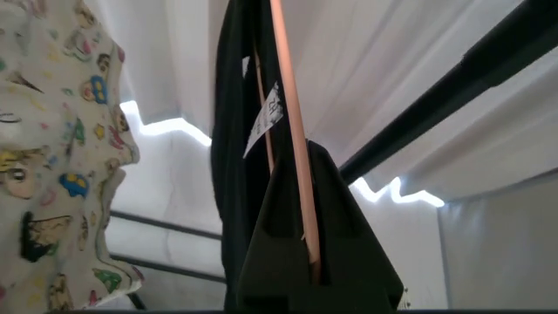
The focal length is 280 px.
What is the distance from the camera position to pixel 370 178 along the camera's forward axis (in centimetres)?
125.7

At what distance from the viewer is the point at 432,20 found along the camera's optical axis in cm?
60.8

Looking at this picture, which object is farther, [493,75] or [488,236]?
[488,236]

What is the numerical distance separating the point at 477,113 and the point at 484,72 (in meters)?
0.82

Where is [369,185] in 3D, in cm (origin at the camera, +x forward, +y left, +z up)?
(129.8, -42.4, -13.9)

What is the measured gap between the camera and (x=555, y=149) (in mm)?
863

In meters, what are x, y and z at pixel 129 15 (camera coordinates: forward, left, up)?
(0.796, 0.425, 0.401)

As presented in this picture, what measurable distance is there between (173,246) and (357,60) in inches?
35.85

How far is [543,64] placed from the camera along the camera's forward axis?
2.079 feet

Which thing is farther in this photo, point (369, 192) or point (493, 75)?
point (369, 192)

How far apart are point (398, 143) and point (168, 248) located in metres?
1.05

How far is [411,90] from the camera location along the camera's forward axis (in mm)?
782

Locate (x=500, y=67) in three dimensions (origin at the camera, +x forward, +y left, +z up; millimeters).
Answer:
(137, -111, 43)

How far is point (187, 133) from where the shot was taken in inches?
48.23

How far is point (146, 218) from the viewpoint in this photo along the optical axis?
1074 millimetres

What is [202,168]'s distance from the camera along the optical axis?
1191mm

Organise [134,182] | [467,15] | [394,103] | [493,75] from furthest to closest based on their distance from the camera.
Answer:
[134,182] > [394,103] > [467,15] > [493,75]

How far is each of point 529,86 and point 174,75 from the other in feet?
3.48

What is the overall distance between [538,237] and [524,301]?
230mm

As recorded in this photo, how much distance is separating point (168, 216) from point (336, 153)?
2.349ft

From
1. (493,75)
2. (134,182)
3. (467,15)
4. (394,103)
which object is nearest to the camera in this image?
(493,75)

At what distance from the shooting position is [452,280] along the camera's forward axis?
1.24 meters
